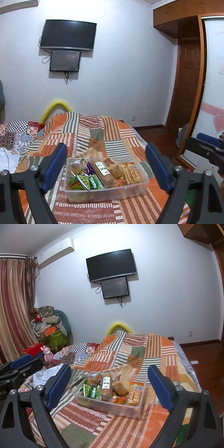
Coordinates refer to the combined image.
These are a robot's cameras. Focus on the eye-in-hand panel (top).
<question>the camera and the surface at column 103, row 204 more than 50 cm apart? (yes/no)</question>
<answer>no</answer>
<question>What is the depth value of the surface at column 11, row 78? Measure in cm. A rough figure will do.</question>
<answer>Estimated at 112 cm.</answer>
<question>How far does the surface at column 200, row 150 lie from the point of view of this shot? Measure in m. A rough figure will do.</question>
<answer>0.11 m.</answer>
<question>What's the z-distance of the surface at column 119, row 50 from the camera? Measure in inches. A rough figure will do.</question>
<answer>It's roughly 63 in from the lens.</answer>
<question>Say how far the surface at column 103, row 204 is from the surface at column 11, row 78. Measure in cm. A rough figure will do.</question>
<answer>They're about 176 cm apart.</answer>
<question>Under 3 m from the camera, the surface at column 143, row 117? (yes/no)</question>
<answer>yes</answer>
